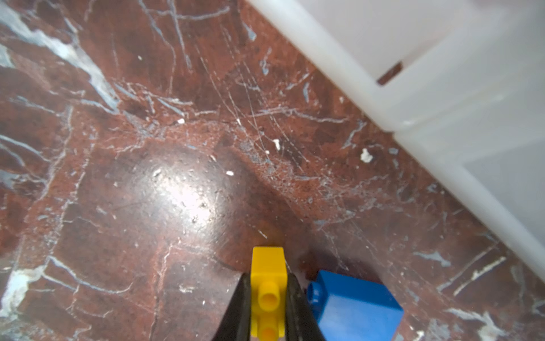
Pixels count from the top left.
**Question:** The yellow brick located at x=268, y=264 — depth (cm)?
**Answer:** 8.8 centimetres

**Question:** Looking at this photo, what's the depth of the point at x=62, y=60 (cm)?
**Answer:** 8.1 centimetres

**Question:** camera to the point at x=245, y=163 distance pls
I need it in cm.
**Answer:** 9.0 centimetres

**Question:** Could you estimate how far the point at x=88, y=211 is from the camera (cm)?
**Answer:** 9.5 centimetres

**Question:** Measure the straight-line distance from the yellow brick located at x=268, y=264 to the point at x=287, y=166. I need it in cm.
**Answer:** 4.3 centimetres

